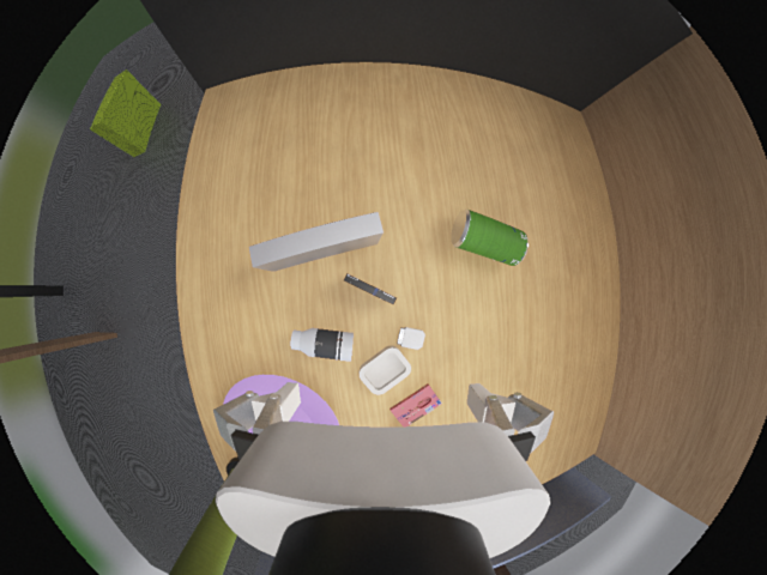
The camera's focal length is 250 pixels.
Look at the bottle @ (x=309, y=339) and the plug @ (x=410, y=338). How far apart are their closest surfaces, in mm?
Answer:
71 mm
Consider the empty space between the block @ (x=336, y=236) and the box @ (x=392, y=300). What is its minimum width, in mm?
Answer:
37 mm
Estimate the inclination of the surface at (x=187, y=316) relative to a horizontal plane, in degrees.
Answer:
0°
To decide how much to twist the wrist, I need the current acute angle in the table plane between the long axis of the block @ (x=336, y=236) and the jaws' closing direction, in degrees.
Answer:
15°
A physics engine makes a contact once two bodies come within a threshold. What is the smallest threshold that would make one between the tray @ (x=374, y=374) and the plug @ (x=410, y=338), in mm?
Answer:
6 mm
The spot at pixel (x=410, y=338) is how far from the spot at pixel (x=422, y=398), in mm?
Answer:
112 mm
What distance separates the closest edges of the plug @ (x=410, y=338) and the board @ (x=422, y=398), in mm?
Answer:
69 mm
